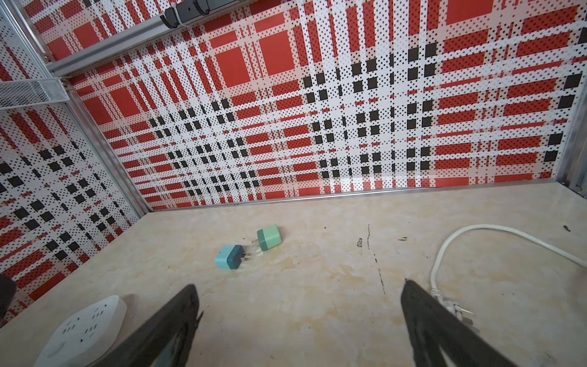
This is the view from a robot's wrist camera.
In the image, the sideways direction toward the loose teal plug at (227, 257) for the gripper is left.
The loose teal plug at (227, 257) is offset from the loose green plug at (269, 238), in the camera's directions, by 8.0 cm left, 2.9 cm down and 2.3 cm back.
